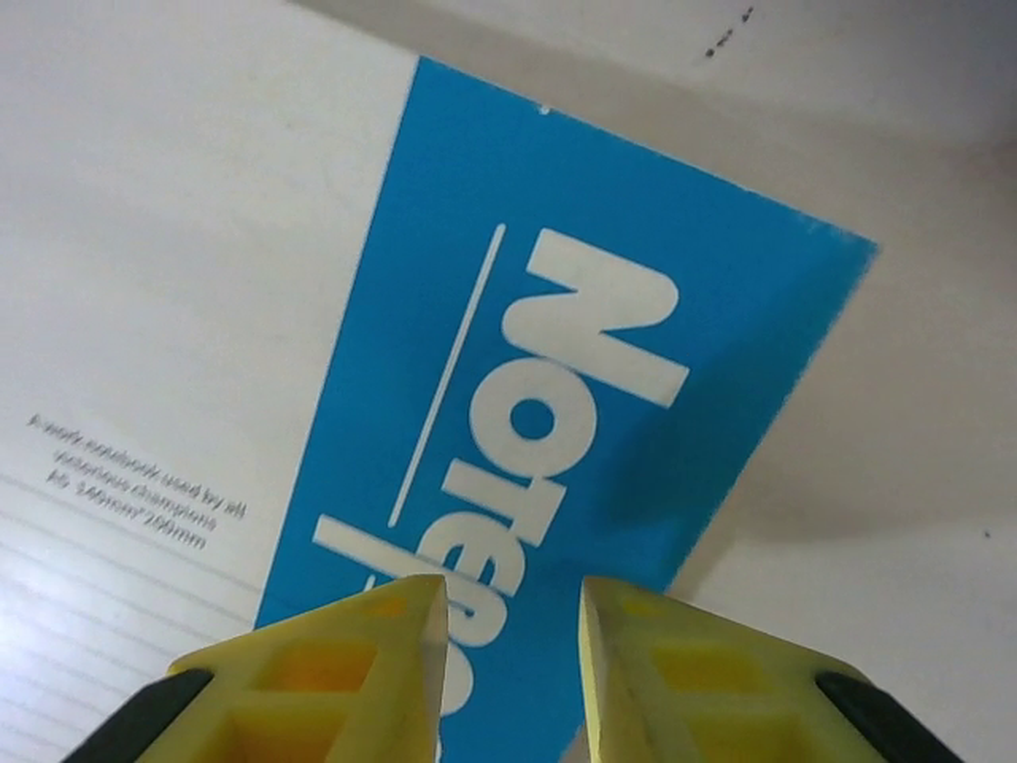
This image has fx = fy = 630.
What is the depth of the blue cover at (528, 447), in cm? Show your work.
Physical span: about 6.1 cm
Endpoints: (331, 367), (708, 521)
Span in pixels = sqrt((708 - 331)^2 + (521 - 367)^2) = 407 px
Distance = focal length * physical span / span in pixels = 630 * 6.1 / 407 = 9.4 cm
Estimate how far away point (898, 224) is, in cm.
7.6
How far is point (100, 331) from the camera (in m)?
0.100
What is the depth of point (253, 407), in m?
0.100
